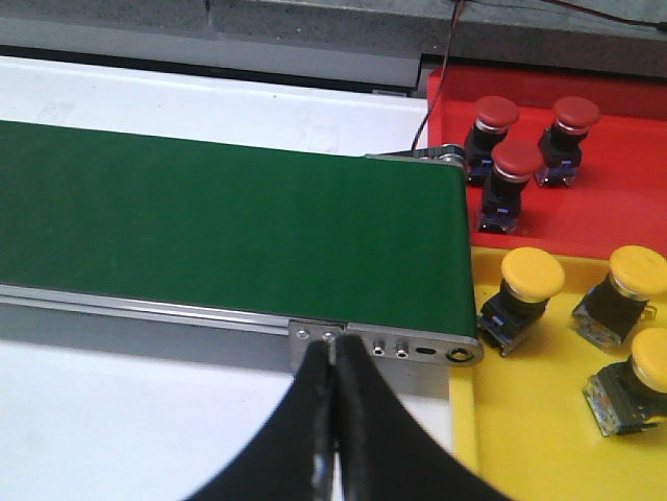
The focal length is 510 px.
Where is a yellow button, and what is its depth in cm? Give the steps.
Pixel: (532, 270)
Edges: (510, 250), (554, 294)
Span in the image = √((554 - 510)² + (294 - 250)²) = 62 px
Physical span ≈ 3.6 cm
Depth = focal length × physical span / span in the image = 510 × 3.6 / 62 = 29.6 cm
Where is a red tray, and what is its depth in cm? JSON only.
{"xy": [615, 206], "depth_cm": 46.1}
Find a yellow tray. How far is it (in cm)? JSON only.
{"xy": [526, 432], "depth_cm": 32.7}
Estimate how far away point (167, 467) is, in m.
0.311
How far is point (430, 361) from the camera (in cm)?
30.6
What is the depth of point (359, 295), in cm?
31.0
